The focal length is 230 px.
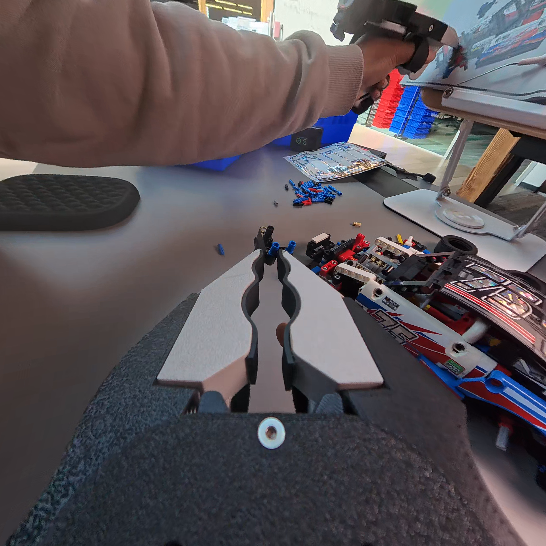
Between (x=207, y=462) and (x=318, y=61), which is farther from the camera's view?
(x=318, y=61)

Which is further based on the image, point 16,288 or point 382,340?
point 16,288

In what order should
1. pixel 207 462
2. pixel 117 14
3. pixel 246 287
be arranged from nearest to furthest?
pixel 207 462
pixel 246 287
pixel 117 14

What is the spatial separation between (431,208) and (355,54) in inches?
10.94

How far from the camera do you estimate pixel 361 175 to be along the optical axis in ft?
1.711

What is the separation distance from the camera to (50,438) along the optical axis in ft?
0.455

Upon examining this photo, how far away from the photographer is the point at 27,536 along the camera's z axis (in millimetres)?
39

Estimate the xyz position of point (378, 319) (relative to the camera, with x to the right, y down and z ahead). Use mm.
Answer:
(91, 40, 196)

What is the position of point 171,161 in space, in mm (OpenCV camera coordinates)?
(-131, -142, 294)

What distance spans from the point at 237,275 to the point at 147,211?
289 millimetres

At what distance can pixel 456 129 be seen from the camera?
4.924 m

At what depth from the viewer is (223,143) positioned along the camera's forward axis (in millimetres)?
294

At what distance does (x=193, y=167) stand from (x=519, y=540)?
53.9cm

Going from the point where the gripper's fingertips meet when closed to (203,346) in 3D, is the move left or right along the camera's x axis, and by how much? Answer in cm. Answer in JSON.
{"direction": "left", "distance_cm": 2.2}

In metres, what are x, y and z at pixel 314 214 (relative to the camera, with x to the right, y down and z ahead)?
(0.067, -0.096, 0.373)

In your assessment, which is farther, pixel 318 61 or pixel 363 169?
pixel 363 169

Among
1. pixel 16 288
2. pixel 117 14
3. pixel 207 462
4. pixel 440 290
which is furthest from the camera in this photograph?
pixel 16 288

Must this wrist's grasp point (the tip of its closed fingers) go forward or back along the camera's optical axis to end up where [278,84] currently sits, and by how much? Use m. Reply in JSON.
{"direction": "forward", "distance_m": 0.118}

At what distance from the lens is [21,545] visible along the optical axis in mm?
39

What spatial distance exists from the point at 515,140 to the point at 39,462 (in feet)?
9.127

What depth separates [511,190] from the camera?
2635 mm

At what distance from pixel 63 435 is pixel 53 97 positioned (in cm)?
25.3

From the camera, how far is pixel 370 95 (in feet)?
1.174

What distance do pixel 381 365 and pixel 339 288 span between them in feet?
0.582

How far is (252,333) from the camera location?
7.8 cm

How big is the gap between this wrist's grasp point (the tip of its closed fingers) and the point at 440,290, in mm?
125

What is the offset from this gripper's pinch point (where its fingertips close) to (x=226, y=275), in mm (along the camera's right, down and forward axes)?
(-22, 16, -45)
